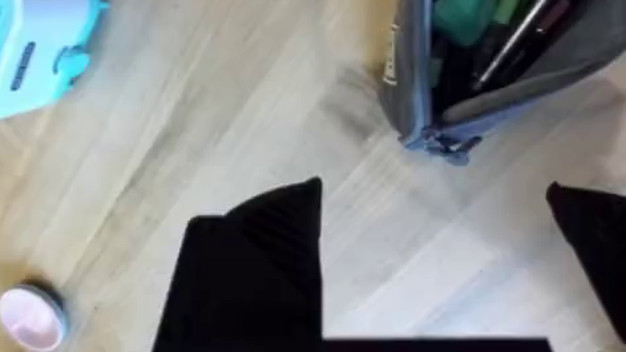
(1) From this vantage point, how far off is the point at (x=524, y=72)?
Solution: 28.6 cm.
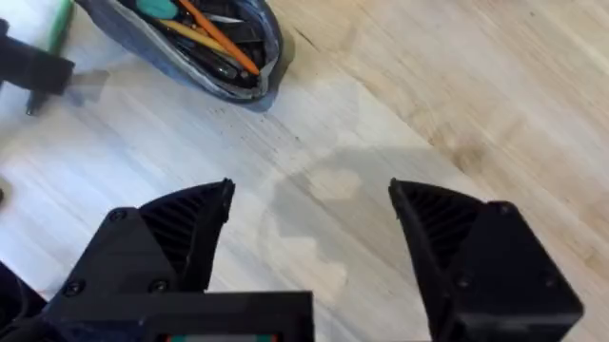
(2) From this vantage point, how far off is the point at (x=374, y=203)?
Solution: 40.3 cm.
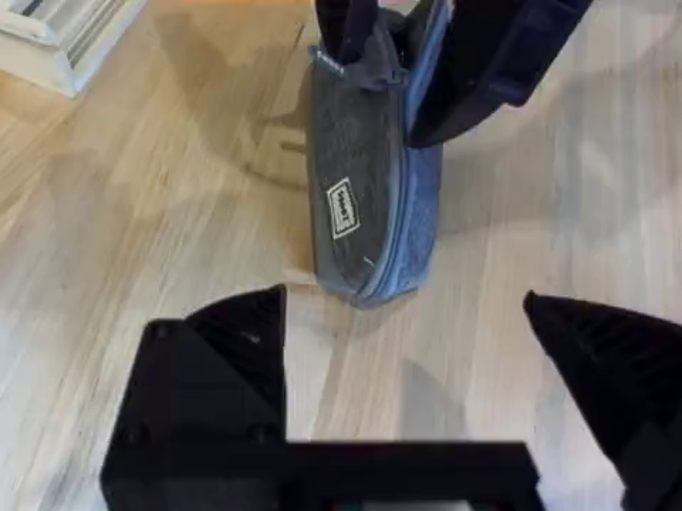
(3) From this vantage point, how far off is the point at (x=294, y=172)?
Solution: 38.4 cm.
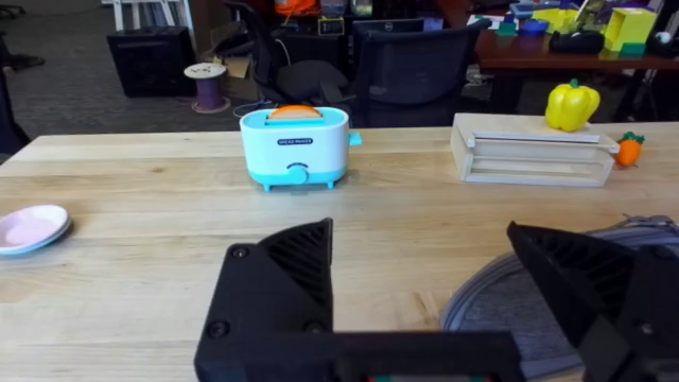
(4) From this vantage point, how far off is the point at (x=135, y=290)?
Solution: 38.5 cm.
